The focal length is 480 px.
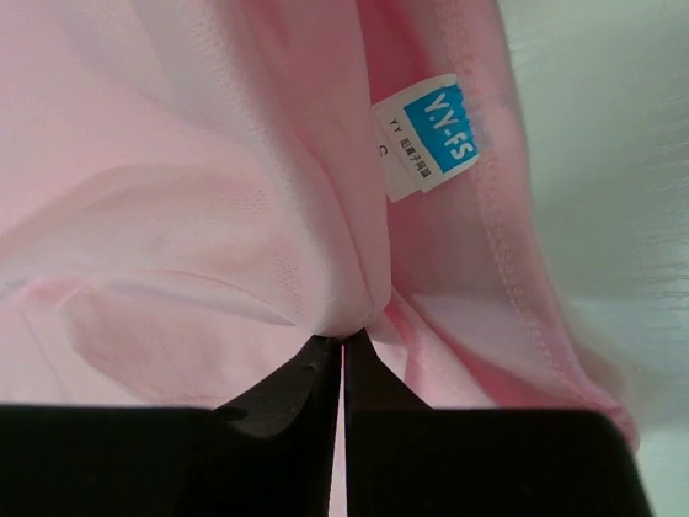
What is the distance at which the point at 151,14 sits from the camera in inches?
5.52

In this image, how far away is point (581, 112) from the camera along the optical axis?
10.9 centimetres

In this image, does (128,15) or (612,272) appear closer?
(612,272)

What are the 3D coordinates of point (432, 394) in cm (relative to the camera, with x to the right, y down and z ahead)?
(3.0, 4.6, 16.1)

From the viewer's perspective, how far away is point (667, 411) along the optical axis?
13.1 centimetres

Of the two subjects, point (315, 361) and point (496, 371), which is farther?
point (496, 371)

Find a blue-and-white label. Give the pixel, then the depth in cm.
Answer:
(432, 137), 12.4 cm

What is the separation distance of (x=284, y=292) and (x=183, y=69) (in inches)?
2.92

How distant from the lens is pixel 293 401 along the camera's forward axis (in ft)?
0.272

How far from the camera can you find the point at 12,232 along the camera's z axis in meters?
0.238

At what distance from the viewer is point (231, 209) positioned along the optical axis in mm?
163

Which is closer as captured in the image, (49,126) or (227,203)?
(227,203)

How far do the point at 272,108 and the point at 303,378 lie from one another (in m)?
0.072

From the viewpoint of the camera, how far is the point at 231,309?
18.6cm

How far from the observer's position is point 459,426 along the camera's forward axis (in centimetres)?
3.3

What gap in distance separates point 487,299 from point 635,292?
39mm

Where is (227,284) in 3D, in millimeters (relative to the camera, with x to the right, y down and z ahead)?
(-43, 10, 178)

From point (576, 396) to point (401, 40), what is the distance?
0.369ft
